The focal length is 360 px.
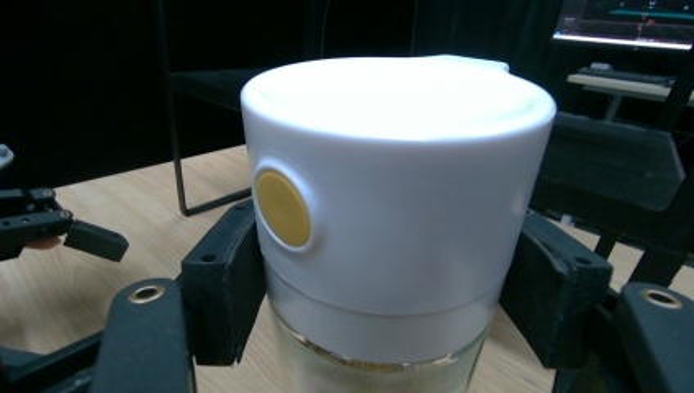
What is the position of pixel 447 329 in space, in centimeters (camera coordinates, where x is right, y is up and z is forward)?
(1.9, -2.6, 6.8)

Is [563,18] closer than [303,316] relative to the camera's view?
No

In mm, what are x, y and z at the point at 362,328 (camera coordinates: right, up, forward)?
(3, -24, 66)

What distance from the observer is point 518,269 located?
81 millimetres

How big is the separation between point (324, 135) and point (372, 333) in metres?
0.038

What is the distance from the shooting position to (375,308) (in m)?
0.063

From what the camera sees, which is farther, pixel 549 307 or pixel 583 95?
pixel 583 95

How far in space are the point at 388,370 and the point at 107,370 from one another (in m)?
0.047

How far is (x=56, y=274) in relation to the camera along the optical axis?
25.5 centimetres

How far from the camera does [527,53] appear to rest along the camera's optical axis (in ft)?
5.146

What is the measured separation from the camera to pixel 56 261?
10.51 inches

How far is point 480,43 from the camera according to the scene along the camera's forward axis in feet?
5.966

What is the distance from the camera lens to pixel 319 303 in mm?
67

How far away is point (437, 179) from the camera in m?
0.052

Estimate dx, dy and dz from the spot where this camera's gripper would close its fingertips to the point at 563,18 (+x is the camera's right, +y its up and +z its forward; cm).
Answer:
(88.0, 73.2, 133.0)

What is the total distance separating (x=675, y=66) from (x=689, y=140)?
2.138 feet

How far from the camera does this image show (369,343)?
67 mm

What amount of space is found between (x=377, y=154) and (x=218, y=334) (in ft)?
0.160

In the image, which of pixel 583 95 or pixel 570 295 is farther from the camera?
pixel 583 95

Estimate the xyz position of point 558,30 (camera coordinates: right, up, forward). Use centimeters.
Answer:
(88.2, 68.9, 146.6)

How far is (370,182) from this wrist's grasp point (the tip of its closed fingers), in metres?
0.061

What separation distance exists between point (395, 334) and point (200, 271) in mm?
38

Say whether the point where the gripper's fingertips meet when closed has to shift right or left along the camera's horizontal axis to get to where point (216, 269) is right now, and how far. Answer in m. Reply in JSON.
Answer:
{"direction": "left", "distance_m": 0.033}

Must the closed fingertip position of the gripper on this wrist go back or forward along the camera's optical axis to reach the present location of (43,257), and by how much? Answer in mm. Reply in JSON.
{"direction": "forward", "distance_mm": 157}

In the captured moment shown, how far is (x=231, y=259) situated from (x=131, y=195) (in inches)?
14.03
